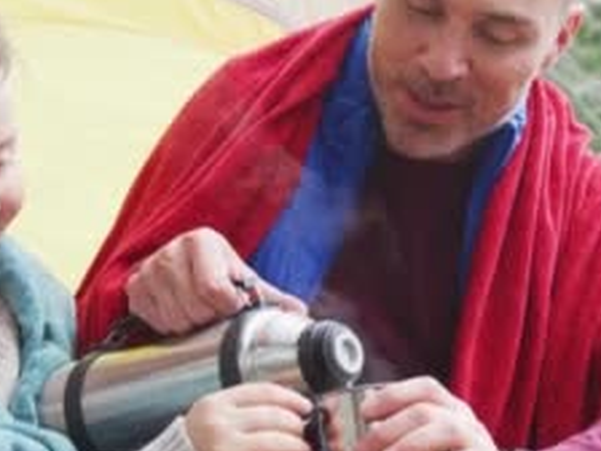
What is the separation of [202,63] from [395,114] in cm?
97

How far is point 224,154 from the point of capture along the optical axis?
1.84 metres

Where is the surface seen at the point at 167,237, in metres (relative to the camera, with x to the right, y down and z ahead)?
(-0.13, 0.01, 1.80)

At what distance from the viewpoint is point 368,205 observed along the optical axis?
1.82 metres

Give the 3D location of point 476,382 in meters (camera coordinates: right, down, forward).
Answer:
(0.17, 0.15, 1.71)

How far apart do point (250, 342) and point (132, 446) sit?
0.17 m

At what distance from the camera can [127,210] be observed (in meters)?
1.92

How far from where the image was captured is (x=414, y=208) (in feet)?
5.97

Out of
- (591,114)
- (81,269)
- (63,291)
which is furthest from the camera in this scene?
(591,114)

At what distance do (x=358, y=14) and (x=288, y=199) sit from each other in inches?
9.0

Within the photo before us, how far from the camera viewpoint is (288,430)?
134 cm

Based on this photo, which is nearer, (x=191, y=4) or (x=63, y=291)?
(x=63, y=291)

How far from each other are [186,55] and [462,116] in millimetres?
1010

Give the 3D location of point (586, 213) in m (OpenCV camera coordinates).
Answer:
(0.29, -0.01, 1.80)

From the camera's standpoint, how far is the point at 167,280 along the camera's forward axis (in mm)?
1578

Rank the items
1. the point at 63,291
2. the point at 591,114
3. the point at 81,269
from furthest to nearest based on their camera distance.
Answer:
the point at 591,114 > the point at 81,269 > the point at 63,291

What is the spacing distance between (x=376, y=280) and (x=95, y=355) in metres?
0.34

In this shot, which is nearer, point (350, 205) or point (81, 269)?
point (350, 205)

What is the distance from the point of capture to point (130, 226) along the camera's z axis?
189 cm

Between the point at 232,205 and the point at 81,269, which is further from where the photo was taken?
the point at 81,269

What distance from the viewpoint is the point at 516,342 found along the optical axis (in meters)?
1.71

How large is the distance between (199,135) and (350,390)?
607mm

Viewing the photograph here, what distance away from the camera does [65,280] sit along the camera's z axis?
2429 mm
